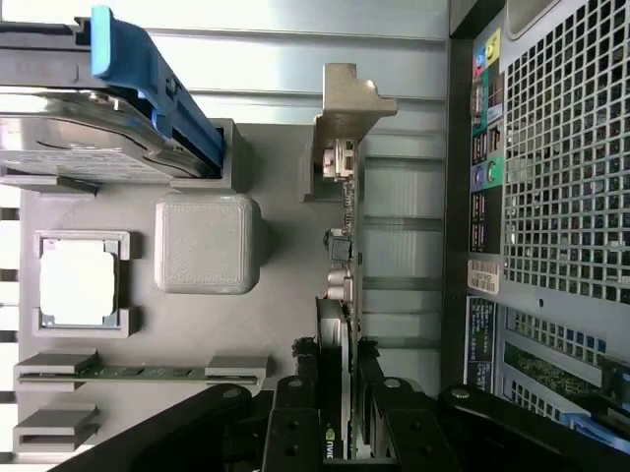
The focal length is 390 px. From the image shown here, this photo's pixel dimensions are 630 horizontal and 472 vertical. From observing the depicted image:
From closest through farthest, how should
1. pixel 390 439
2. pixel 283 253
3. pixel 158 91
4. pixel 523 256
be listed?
1. pixel 390 439
2. pixel 158 91
3. pixel 523 256
4. pixel 283 253

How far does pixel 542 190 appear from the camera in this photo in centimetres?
16.4

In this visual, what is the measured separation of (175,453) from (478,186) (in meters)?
0.202

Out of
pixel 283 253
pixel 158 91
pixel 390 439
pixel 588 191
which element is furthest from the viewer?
pixel 283 253

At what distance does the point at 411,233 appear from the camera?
9.76 inches

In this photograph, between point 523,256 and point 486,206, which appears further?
point 486,206

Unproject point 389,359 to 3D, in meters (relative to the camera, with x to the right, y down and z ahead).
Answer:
(0.048, 0.076, 0.247)

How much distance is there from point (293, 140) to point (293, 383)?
172 mm

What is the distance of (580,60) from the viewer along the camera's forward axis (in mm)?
145

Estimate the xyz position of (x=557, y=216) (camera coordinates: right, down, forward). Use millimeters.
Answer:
(98, -10, 154)

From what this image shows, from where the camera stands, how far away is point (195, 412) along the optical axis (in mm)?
91

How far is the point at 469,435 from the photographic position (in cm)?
9.4

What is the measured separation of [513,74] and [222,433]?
199mm

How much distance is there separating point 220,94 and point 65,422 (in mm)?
219

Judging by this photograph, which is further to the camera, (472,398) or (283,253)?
(283,253)

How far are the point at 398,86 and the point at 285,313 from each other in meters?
0.162

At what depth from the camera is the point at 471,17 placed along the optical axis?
213 mm

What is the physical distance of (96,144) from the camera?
0.134 meters

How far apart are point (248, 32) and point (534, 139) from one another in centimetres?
18.3

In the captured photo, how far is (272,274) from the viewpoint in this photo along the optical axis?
243mm

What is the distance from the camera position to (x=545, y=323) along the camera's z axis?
0.543 feet

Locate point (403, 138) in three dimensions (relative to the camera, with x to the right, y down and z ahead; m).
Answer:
(0.057, -0.066, 0.248)

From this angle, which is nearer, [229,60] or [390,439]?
[390,439]
